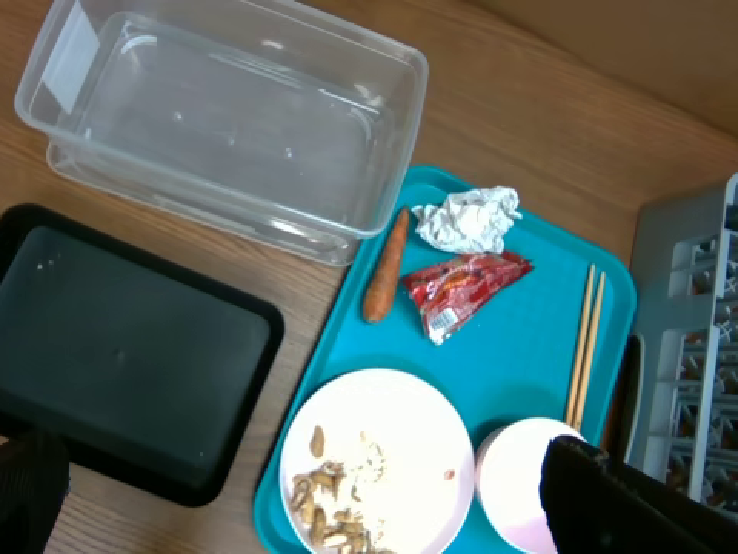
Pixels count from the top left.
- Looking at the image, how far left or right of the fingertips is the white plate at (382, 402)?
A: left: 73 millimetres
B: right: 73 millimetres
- B
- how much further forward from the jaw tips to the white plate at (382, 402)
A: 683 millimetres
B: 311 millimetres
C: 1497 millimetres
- B
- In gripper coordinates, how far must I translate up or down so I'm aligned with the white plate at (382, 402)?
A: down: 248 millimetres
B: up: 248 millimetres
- A
